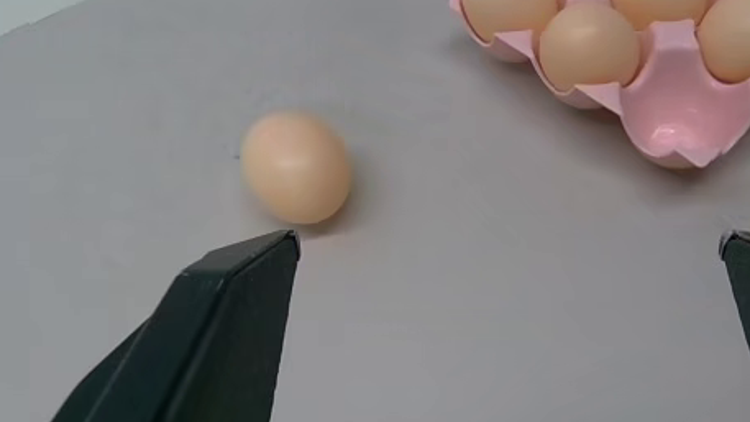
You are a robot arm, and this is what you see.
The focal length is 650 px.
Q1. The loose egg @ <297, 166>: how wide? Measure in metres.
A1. 0.044 m

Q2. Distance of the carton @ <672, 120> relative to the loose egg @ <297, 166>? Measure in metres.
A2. 0.148 m

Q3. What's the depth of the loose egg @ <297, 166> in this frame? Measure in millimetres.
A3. 225 mm

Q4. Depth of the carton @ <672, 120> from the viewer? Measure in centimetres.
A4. 26.1 cm

